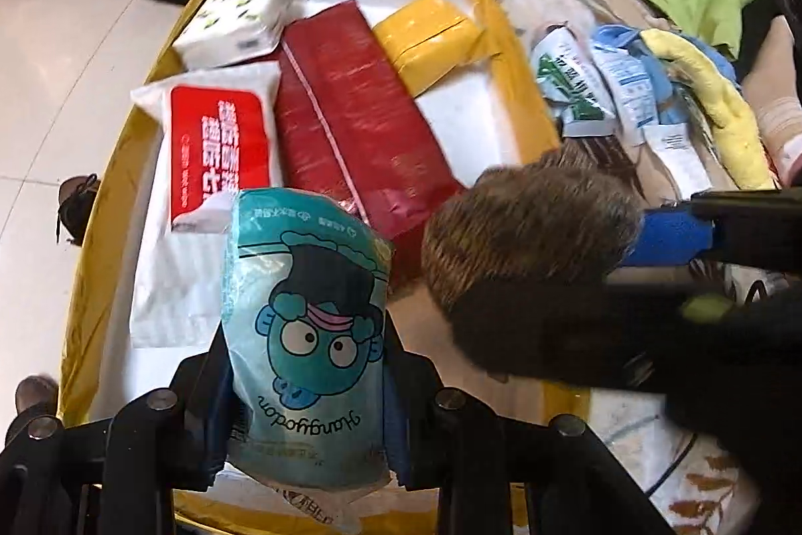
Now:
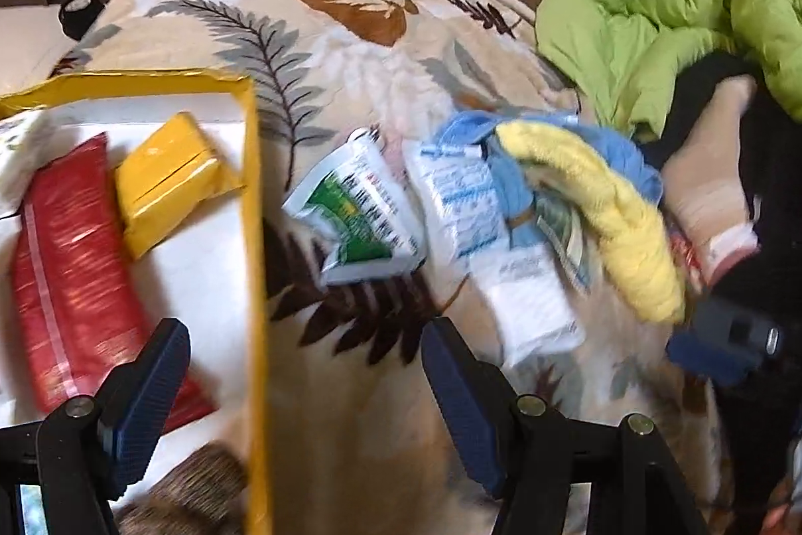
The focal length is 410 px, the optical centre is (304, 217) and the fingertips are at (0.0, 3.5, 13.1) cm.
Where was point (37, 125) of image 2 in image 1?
out of view
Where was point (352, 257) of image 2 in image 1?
[582, 116]
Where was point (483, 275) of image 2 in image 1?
[653, 142]
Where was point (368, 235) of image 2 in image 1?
[585, 101]
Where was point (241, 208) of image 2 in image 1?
[491, 73]
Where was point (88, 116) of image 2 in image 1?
out of view
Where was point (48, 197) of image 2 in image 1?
[311, 41]
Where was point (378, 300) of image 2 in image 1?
[595, 154]
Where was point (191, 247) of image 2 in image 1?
[444, 105]
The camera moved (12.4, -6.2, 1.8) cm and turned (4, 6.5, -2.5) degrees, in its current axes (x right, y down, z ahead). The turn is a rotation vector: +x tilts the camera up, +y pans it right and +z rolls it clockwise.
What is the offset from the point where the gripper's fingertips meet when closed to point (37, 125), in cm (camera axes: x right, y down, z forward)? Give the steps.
Same point in image 1: out of view, so can't triangulate
Depth by eye ≈ 19.6 cm
Right of the camera ≈ -15.4 cm
Down from the camera ≈ -5.3 cm
From the fingertips = (right, down, depth) - fingertips = (-15.4, -5.3, 19.6) - (0.0, 3.5, 13.1) = (-15.4, -8.8, 6.5) cm
Between the fingers? no
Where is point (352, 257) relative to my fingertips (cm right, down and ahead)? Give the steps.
Same point in image 1: (582, 116)
Lens distortion: too large to triangulate
Depth by eye ≈ 21.1 cm
Right of the camera = (x - centre x) * depth / focal length = (352 - 304) * 21.1 / 410 = 2.5 cm
Down from the camera = (y - centre y) * depth / focal length = (257 - 217) * 21.1 / 410 = 2.1 cm
From the fingertips = (right, down, depth) - fingertips = (2.5, 2.1, 21.1) - (0.0, 3.5, 13.1) = (2.5, -1.4, 8.0) cm
Between the fingers? no
